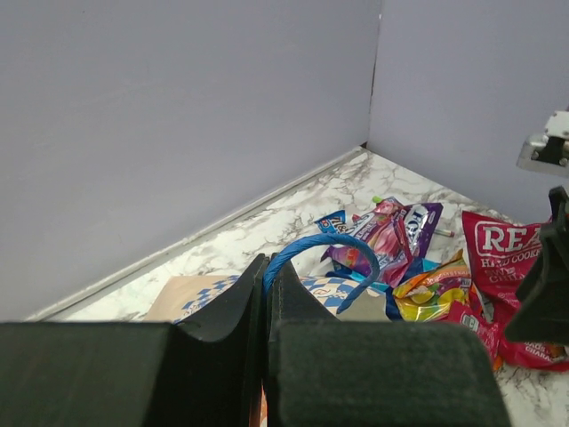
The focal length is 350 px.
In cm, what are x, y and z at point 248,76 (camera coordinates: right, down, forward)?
(-7.1, -25.6, 62.5)

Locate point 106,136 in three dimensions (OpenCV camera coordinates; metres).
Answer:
(-0.269, -0.121, 0.513)

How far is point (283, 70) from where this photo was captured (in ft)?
2.193

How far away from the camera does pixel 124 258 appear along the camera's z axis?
2.092 ft

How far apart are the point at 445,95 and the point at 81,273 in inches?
31.22

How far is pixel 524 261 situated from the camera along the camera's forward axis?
1.626 feet

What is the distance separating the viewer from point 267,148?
2.424 ft

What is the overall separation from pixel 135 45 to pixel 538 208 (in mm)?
781

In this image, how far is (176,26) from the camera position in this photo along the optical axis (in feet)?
1.652

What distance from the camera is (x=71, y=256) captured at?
0.568m

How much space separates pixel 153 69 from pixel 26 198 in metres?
0.257

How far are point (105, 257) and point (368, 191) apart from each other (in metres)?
0.550

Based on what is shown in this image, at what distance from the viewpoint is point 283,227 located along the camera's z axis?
711mm

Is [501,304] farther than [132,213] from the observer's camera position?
No

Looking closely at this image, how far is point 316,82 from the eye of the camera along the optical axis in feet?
2.432

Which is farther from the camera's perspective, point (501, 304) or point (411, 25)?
point (411, 25)

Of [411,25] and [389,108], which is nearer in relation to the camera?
[411,25]

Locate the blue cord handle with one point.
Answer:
(324, 242)
